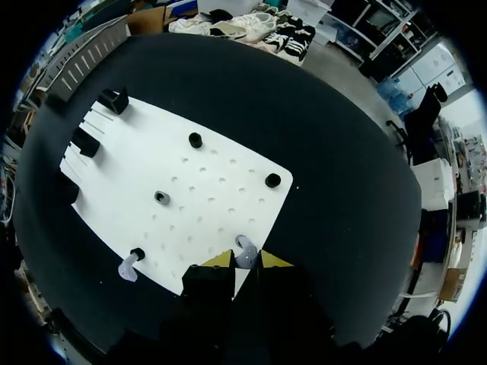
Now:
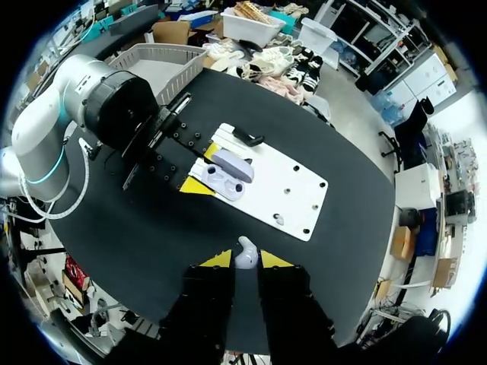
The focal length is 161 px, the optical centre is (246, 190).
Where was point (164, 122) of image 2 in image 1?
moved
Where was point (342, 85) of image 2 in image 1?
[344, 70]
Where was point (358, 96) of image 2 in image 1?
[363, 82]
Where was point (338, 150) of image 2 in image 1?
[327, 110]
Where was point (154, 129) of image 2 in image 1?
moved
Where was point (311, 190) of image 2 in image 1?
[238, 195]
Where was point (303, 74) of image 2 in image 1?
[285, 37]
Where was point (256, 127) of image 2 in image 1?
[150, 81]
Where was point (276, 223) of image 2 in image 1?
[144, 268]
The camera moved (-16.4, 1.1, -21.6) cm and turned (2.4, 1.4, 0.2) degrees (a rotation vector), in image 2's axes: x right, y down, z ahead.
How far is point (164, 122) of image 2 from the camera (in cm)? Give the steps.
In image 1: it moved, so can't triangulate
Estimated depth ≈ 14.6 cm
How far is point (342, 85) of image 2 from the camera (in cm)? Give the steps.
In image 1: (344, 70)
Lens distortion: too large to triangulate
Estimated depth ≈ 172.9 cm
